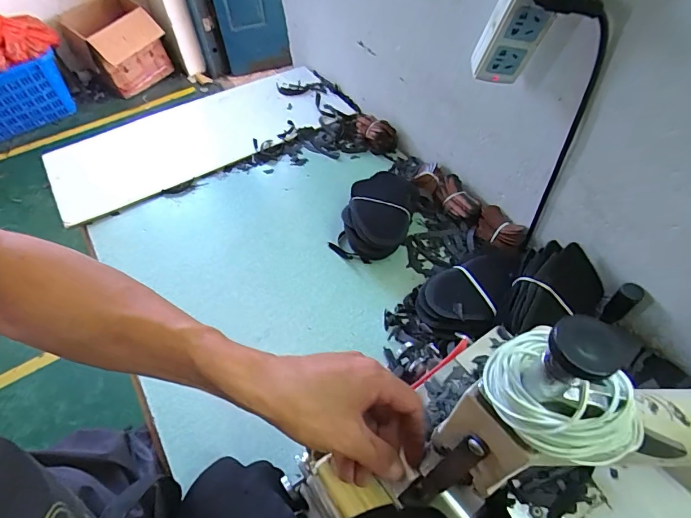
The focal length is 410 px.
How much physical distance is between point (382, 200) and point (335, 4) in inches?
16.36

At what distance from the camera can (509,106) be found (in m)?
0.526

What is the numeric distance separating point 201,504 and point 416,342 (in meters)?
0.294

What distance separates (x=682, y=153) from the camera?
0.394m

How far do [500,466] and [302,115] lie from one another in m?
0.724

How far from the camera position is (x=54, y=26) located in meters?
1.982

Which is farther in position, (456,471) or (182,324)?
(182,324)

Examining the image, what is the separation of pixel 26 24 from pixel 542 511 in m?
2.518

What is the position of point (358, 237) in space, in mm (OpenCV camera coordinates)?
(18, -31, 587)

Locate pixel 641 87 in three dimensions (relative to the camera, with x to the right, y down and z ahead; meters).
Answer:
(0.279, -0.162, 0.389)

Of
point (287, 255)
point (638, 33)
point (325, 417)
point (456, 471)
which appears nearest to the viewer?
point (456, 471)

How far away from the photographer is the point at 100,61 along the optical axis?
189.8cm

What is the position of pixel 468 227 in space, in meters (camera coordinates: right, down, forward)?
(0.191, -0.049, 0.640)

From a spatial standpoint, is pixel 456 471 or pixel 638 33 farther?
pixel 638 33

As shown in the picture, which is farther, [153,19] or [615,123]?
[153,19]

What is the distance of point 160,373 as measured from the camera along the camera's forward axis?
11.65 inches

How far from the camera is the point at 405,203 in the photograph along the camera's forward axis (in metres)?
0.609

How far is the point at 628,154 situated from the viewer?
1.425ft

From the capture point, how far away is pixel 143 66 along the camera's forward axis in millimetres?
2041

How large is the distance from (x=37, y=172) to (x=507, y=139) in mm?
2258

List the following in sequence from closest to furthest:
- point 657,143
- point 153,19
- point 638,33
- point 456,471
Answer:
point 456,471 → point 638,33 → point 657,143 → point 153,19

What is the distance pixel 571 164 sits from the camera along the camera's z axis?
497 mm

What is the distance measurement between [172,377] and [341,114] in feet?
2.072
